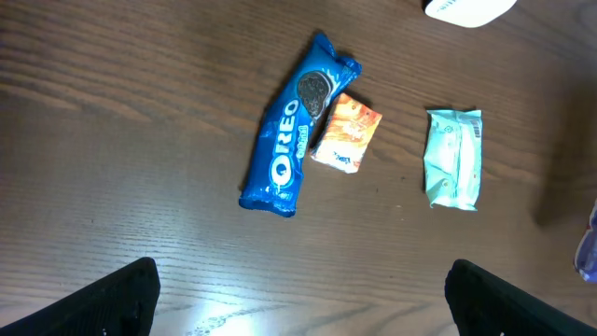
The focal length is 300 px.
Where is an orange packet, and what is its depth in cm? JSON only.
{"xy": [353, 120], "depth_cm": 31.4}
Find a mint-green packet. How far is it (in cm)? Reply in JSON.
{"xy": [452, 150], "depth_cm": 35.9}
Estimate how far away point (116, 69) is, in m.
0.28
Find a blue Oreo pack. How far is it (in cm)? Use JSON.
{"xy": [326, 73], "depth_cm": 30.2}
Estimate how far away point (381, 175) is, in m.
0.37
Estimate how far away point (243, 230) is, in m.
0.33
